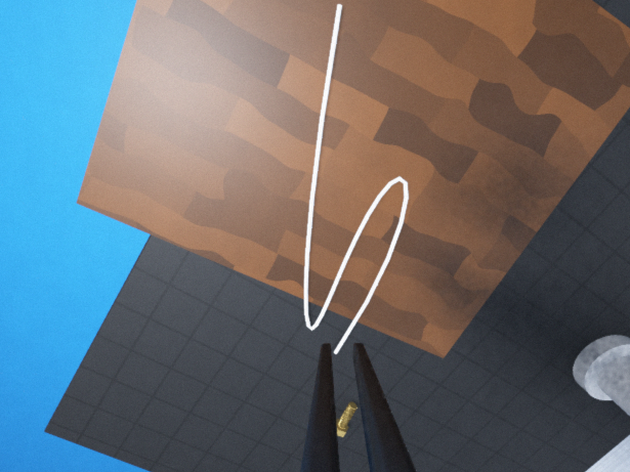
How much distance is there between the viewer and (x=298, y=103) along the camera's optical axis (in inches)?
12.94

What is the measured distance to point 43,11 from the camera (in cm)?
85.5

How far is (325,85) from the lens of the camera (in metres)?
0.322

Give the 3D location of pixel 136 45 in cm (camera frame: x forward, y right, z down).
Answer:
(30.6, -16.1, -17.2)

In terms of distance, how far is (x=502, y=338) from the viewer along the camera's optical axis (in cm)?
43.5

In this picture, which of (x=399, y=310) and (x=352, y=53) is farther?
(x=399, y=310)

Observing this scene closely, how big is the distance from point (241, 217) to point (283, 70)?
0.152 m

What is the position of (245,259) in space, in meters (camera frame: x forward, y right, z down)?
(0.379, -0.078, 0.027)

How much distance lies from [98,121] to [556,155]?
1.063 metres

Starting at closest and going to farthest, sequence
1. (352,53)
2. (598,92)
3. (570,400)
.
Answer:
1. (352,53)
2. (598,92)
3. (570,400)

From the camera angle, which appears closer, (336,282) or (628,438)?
(336,282)

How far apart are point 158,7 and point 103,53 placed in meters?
0.775

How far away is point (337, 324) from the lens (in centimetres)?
41.6

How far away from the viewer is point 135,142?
0.333 meters

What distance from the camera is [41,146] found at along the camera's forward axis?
3.144 ft

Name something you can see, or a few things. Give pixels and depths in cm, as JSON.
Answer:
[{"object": "bolt", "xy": [345, 419], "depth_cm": 44.9}]

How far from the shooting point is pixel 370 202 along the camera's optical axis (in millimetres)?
364

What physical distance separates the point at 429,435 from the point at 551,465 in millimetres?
212
